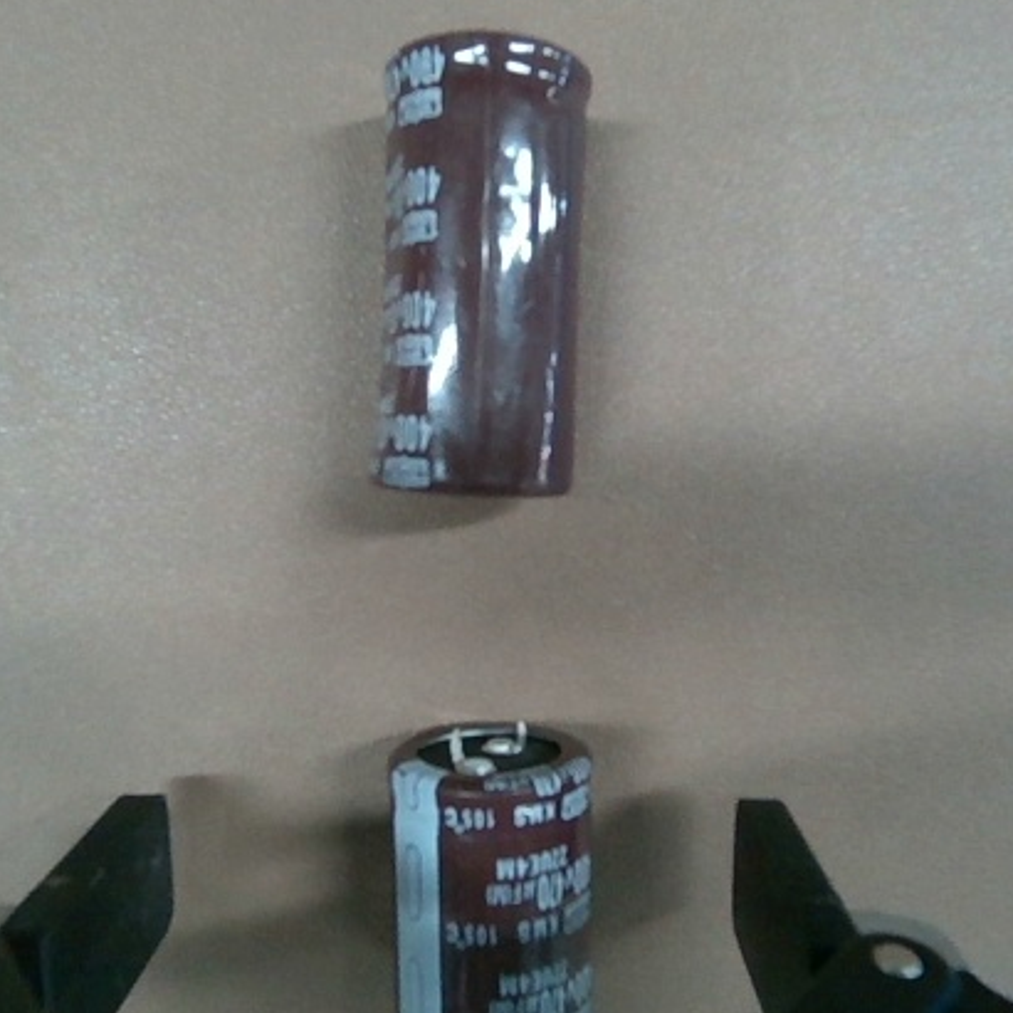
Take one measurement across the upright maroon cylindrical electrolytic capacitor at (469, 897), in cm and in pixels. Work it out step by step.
Physical size ≈ 2.8 cm
Edge pixels: (395, 898), (590, 896)
Apparent size = √((590 − 395)² + (898 − 896)²) = 195 px
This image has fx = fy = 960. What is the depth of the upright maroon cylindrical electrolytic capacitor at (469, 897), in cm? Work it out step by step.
Distance from the camera = focal length × physical size ÷ apparent size = 960 × 2.8 ÷ 195 = 13.8 cm
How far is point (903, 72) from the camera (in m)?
0.158
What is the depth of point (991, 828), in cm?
16.4
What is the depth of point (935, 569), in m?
0.161
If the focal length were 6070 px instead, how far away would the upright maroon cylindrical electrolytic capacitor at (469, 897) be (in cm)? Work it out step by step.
Distance from the camera = focal length × physical size ÷ apparent size = 6070 × 2.8 ÷ 195 = 87.2 cm
